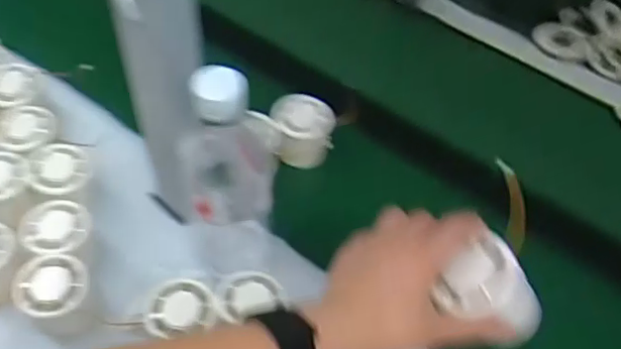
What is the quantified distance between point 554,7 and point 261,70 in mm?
415

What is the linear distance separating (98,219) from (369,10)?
1.620 feet

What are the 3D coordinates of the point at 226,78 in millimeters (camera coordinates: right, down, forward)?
(-55, -63, 401)

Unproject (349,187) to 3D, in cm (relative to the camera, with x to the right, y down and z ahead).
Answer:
(4.5, 1.5, 71.0)

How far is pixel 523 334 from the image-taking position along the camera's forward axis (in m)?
0.390

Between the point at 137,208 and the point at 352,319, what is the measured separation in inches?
11.76

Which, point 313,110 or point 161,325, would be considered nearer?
point 161,325

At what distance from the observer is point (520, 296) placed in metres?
0.389

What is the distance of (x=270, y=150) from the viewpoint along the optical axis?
2.051 feet

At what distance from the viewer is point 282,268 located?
55.5 cm

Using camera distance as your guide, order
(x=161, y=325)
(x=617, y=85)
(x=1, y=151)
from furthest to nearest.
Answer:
1. (x=617, y=85)
2. (x=1, y=151)
3. (x=161, y=325)

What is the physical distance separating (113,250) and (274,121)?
0.203 m

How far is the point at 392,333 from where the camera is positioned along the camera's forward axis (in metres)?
0.368

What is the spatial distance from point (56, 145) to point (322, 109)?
0.868ft

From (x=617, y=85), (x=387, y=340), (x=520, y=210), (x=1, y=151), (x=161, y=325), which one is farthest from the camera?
(x=617, y=85)

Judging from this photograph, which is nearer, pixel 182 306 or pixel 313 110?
pixel 182 306

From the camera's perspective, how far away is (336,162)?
2.331 feet

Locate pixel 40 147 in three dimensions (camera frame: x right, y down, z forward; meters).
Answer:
(-0.254, -0.025, 0.568)

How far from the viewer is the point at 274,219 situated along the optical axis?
2.392 feet

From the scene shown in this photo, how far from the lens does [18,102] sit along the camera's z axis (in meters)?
0.599

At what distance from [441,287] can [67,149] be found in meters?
0.371

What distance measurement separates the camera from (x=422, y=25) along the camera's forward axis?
85.8 cm

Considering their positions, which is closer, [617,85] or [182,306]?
[182,306]
